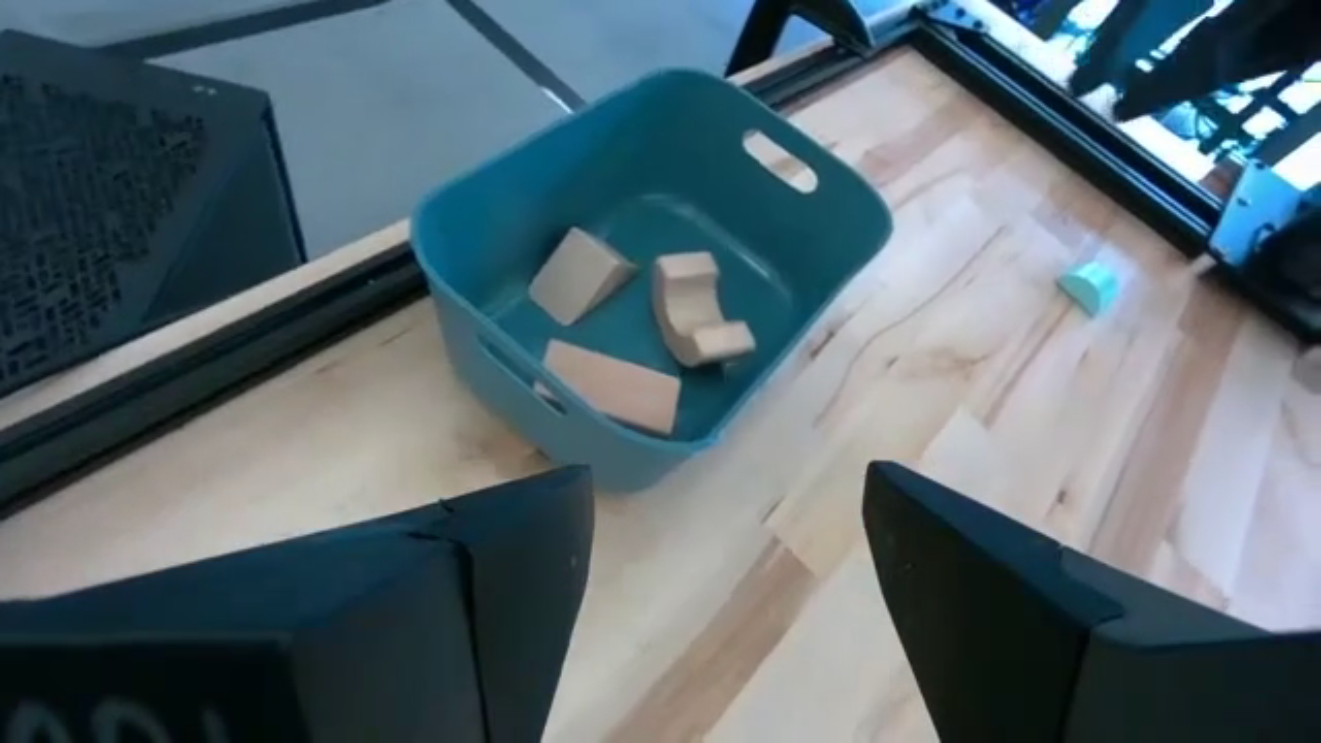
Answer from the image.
| the tan wooden block @ 585,271 grasp width | 4.4 centimetres |
